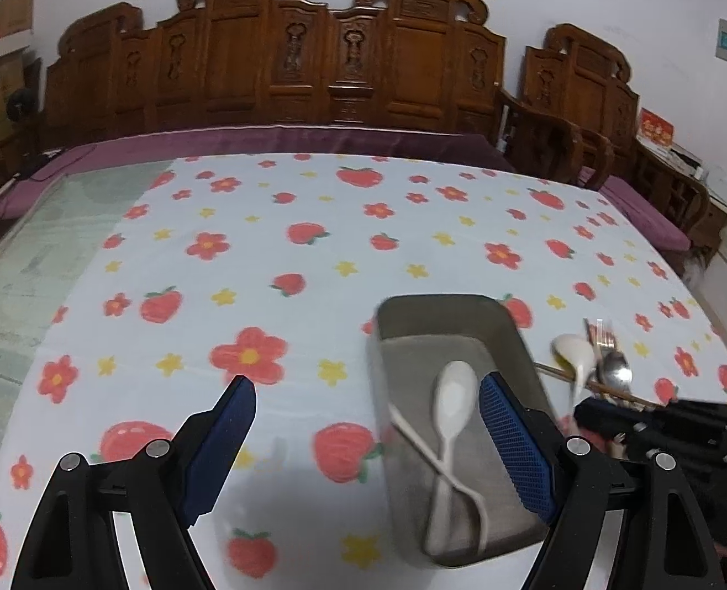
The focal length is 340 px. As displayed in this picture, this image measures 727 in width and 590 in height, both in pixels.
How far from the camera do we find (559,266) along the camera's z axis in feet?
1.420

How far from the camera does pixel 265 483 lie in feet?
0.683

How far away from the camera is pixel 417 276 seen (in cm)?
38.4

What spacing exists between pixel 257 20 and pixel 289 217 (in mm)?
1060

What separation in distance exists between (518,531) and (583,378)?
0.558 ft

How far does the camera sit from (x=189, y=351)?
28.0cm

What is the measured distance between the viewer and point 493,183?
614 millimetres

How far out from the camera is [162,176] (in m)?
0.530

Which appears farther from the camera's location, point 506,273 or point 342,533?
point 506,273

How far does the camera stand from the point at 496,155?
1.051 metres

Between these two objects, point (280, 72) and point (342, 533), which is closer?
point (342, 533)

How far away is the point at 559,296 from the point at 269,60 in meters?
1.220

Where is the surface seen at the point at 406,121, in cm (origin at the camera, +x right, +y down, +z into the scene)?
(16.2, -65.3, 115.1)

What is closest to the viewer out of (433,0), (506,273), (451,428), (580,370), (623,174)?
(451,428)

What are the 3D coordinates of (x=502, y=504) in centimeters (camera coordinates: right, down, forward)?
(10.3, 15.7, 20.3)

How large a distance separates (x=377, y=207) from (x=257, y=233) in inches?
7.10

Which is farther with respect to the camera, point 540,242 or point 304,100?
point 304,100

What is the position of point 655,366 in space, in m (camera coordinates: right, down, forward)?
(0.372, 0.094, 0.307)

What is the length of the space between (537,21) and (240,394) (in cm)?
162.9

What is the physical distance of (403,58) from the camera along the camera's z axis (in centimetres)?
103.3

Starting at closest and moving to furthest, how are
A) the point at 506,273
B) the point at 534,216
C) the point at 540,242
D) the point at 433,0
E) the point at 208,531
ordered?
the point at 208,531, the point at 506,273, the point at 540,242, the point at 534,216, the point at 433,0

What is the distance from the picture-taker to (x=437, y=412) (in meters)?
0.250

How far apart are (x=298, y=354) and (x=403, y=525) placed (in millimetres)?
170
